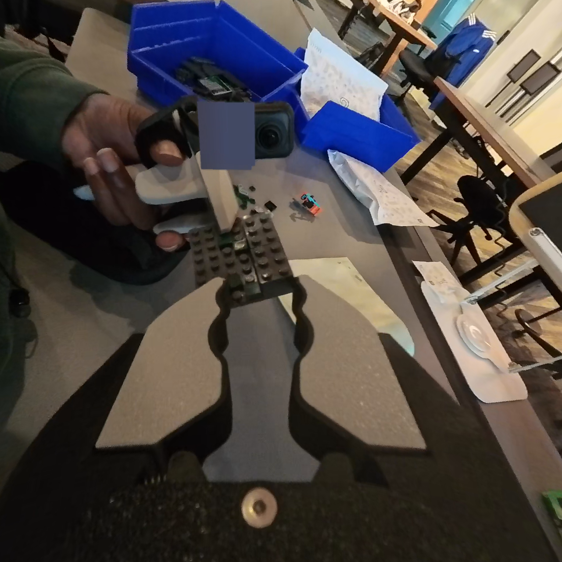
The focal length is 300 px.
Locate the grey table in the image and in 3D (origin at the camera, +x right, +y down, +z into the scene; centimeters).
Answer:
(346,221), at (12.0, -10.8, 58.0)

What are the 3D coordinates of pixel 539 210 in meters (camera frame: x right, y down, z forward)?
(0.388, -0.103, 0.489)

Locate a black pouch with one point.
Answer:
(79, 221)

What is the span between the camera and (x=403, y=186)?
819 mm

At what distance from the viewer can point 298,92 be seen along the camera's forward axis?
0.706 meters

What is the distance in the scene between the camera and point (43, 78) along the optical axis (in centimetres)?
22.8

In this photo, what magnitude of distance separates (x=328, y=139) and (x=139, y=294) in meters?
0.548

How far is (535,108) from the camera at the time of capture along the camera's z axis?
4343 mm

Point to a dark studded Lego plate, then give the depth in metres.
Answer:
(230,252), 0.165 metres

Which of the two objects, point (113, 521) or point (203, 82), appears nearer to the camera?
point (113, 521)

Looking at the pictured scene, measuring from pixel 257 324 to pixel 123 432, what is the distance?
28.4 centimetres

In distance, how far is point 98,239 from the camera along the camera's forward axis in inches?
11.29

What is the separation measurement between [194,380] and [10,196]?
1.092 feet

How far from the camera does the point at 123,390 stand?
0.070m

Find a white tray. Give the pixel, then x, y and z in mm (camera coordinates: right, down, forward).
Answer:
(472,349), at (326, 121, 529)

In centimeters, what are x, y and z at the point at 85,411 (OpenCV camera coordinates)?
(-4.6, 3.1, 6.4)

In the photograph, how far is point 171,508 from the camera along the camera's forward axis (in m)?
0.045

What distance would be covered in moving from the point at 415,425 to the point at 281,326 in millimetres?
296

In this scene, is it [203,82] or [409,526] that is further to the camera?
[203,82]

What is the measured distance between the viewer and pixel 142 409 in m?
0.066

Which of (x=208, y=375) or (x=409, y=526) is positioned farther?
(x=208, y=375)

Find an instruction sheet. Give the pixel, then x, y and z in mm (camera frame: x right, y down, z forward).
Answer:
(330,276), at (73, -4, 458)
